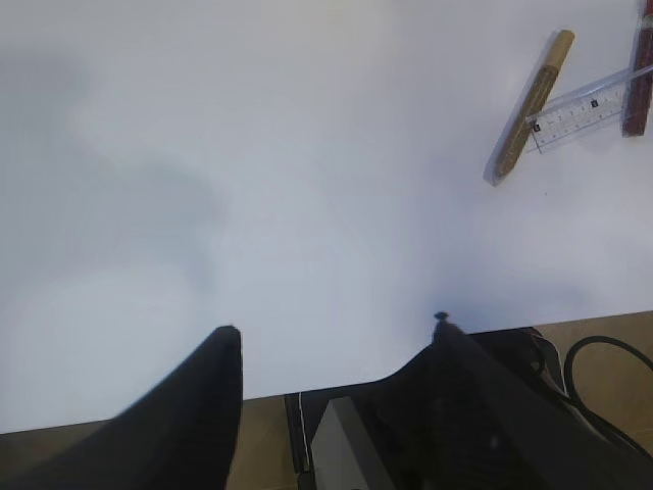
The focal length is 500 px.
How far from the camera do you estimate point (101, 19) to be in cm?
35.5

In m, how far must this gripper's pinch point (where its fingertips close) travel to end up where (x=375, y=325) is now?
0.25

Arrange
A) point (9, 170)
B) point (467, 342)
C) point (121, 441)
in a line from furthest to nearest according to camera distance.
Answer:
point (9, 170), point (467, 342), point (121, 441)

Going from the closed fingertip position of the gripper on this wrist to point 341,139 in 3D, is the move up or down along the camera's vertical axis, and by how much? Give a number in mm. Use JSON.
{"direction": "up", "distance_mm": 97}

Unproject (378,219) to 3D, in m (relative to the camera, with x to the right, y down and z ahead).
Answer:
(0.038, -0.006, 0.369)

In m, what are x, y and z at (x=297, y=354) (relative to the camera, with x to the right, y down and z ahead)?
(-0.021, 0.090, 0.358)

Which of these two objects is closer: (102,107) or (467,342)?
(467,342)

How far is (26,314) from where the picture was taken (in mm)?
341

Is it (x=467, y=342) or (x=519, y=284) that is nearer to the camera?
(x=467, y=342)

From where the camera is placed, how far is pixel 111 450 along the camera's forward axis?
2.77 inches

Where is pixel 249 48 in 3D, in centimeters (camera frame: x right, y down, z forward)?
(-5.6, -13.0, 36.5)

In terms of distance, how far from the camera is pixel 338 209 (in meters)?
0.37

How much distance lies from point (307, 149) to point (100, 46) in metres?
0.16

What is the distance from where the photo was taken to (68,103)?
35.0 cm

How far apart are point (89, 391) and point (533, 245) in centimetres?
33.3

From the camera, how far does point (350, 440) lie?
0.83 meters

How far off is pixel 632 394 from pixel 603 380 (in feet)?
0.29

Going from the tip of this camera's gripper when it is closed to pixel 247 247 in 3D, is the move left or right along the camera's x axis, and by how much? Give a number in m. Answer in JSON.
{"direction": "left", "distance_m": 0.059}

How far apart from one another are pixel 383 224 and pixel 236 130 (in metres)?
0.13

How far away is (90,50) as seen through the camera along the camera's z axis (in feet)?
1.16

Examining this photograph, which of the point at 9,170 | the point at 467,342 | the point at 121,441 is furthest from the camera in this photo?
the point at 9,170

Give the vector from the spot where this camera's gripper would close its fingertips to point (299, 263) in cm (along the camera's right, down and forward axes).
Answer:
(-2.2, -0.6, 24.1)

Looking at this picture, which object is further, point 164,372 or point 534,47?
point 534,47

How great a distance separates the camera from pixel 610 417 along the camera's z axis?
4.289 ft

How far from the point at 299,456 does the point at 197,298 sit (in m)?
0.78

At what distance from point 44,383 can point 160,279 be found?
0.333ft

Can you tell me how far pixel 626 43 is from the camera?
1.304 ft
